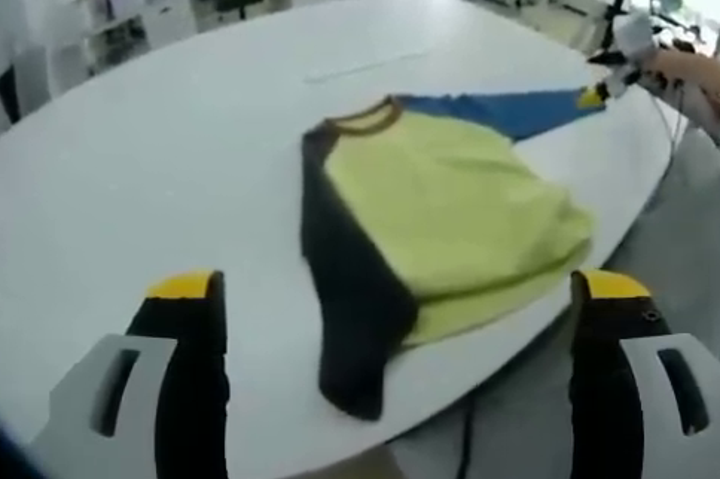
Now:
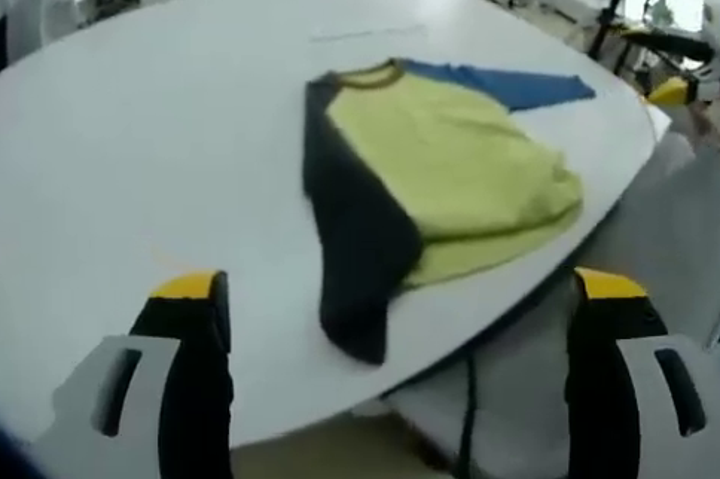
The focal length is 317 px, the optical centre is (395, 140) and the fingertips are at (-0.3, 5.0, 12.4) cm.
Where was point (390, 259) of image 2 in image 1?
[385, 323]
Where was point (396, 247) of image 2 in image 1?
[390, 313]
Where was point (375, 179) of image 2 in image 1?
[370, 240]
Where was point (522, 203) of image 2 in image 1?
[525, 250]
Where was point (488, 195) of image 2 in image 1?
[488, 245]
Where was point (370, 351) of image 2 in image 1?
[366, 409]
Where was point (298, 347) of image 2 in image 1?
[298, 403]
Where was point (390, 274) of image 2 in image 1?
[386, 338]
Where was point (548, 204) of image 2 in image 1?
[552, 248]
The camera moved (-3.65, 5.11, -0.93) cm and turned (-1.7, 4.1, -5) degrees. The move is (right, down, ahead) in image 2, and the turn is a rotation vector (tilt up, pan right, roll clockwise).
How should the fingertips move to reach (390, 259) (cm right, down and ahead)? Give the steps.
Match in image 1: (385, 323)
Lens distortion: too large to triangulate
Estimated depth ≈ 25.9 cm
Right of the camera ≈ -0.4 cm
Down from the camera ≈ 10.3 cm
Offset = (right, down, depth) - fingertips = (-0.4, 10.3, 25.9) - (-0.3, 5.0, 12.4) = (-0.1, 5.3, 13.5) cm
Would closing now pinch that exact spot? no
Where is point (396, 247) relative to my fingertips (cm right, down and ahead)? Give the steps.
Match in image 1: (390, 313)
Lens distortion: too large to triangulate
Estimated depth ≈ 26.6 cm
Right of the camera ≈ 0.1 cm
Down from the camera ≈ 9.4 cm
Offset = (right, down, depth) - fingertips = (0.1, 9.4, 26.6) - (-0.3, 5.0, 12.4) = (0.4, 4.4, 14.2) cm
Would closing now pinch that exact spot? no
